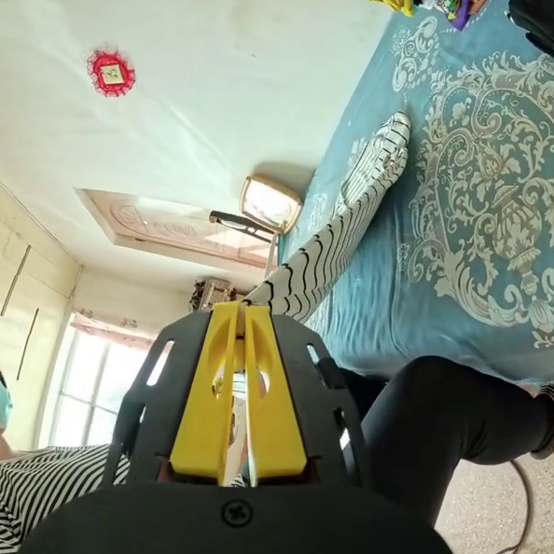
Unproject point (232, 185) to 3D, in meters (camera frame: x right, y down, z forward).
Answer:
(-0.295, -0.654, 1.792)

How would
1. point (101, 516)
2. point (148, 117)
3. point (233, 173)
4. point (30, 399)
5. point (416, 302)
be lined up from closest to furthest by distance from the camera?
point (101, 516) → point (416, 302) → point (148, 117) → point (233, 173) → point (30, 399)

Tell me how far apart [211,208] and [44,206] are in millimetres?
2151

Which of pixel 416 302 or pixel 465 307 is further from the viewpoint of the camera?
pixel 416 302

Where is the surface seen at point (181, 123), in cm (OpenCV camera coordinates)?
(-51.5, -91.2, 133.5)

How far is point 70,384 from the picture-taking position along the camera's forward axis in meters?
3.35

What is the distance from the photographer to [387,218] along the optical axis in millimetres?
581

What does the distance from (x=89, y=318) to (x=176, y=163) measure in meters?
3.40

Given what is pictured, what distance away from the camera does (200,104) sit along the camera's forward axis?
3.987ft

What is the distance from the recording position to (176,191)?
1939 millimetres

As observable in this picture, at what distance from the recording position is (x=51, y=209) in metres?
2.28

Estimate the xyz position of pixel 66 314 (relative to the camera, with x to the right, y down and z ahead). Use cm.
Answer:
(-359.3, 55.0, 352.2)

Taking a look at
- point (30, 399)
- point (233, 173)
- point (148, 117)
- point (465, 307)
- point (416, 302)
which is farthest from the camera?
point (30, 399)

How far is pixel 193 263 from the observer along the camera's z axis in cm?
314.1

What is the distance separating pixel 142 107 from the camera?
122.1 cm

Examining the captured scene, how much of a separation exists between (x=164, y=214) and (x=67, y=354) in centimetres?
338.7

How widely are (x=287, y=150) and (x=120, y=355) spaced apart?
13.210 ft

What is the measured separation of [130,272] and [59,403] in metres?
2.75

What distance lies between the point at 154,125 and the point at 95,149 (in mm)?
602

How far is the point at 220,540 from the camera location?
3.3 centimetres

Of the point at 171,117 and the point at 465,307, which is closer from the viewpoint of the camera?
the point at 465,307

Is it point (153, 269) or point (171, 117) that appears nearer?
point (171, 117)

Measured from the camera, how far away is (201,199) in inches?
78.45
